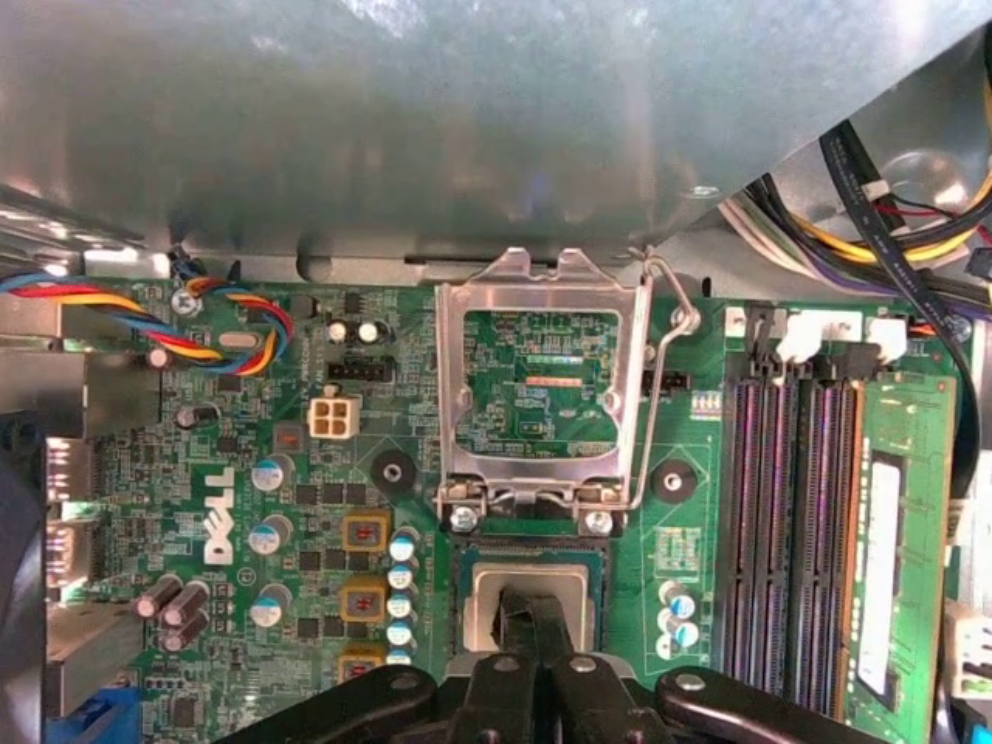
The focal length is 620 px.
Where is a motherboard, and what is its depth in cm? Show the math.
Pixel: (287, 512)
Edges: (59, 512), (944, 514)
Apparent size = sqrt((944 - 59)^2 + (514 - 512)^2) = 885 px
Real size ≈ 21.3 cm
Depth = focal length * real size / apparent size = 620 * 21.3 / 885 = 14.9 cm
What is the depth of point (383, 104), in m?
0.065
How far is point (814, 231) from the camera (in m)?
0.154
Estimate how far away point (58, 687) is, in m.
0.131
